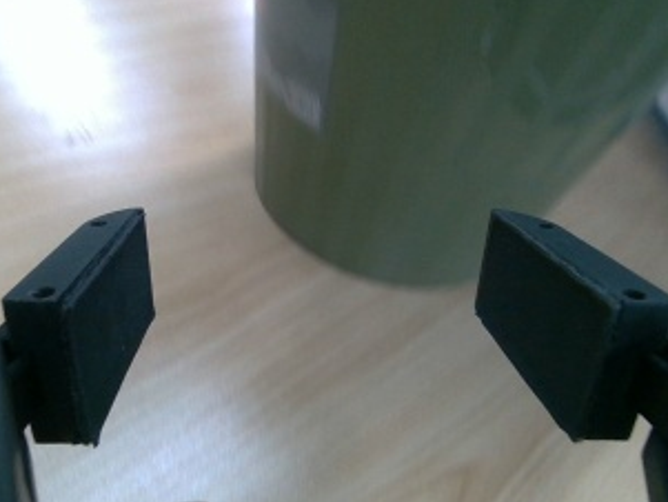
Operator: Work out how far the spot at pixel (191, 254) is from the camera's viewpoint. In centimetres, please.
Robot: 23.4 centimeters
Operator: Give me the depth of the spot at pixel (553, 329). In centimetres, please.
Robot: 8.8 centimeters
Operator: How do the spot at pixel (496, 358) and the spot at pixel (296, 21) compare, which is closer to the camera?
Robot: The spot at pixel (296, 21)
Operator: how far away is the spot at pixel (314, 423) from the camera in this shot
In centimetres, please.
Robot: 19.2 centimeters
